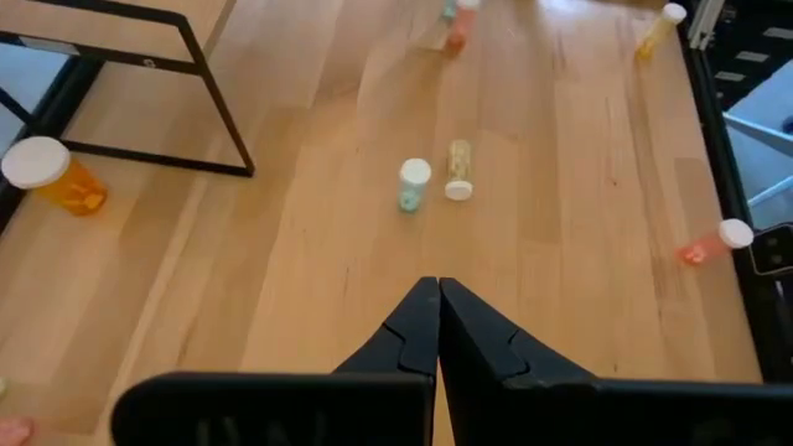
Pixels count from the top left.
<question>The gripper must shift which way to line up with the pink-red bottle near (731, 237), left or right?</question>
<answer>right</answer>
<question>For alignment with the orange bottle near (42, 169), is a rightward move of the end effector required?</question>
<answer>no</answer>
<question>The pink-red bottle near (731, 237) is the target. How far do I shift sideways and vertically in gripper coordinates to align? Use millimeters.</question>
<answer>291 to the right, 76 down</answer>
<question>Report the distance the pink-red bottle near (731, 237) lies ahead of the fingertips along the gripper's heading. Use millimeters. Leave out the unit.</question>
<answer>241</answer>
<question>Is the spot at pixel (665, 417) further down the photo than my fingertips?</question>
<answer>yes</answer>
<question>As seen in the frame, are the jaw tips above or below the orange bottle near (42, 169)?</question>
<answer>below</answer>
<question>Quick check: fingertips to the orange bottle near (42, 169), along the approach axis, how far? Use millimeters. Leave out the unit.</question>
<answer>221</answer>
